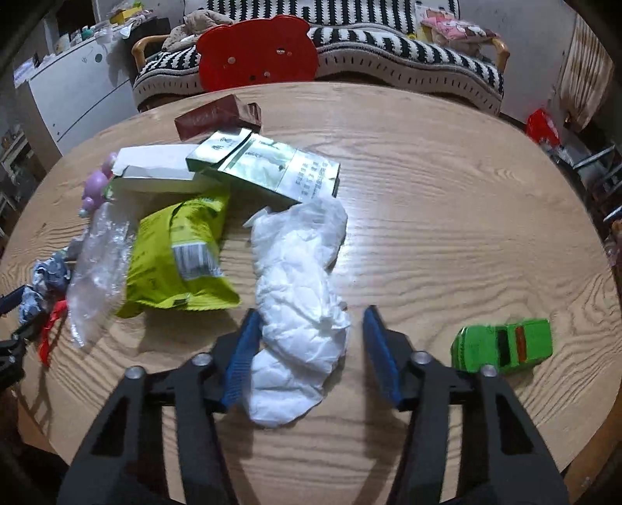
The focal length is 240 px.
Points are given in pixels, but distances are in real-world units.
The Euclidean distance from the spot at pixel <477, 204> to the spot at pixel <288, 100> measures 25.9 cm.
The spot at pixel <491, 239> is at a depth of 15.1 cm.
Going straight from the spot at pixel <491, 239> to the spot at pixel <318, 162> covers 15.2 cm.
In this image, the depth of the spot at pixel <288, 100> is roughly 26.9 cm.
Between the spot at pixel <182, 190> and the spot at pixel <361, 122>, the one more in the foreground is the spot at pixel <182, 190>.
Measured from the camera, the spot at pixel <318, 162> is 17.2 cm away.
A string stretched from the spot at pixel <361, 122> to the spot at pixel <182, 190> would measure 20.0 cm.
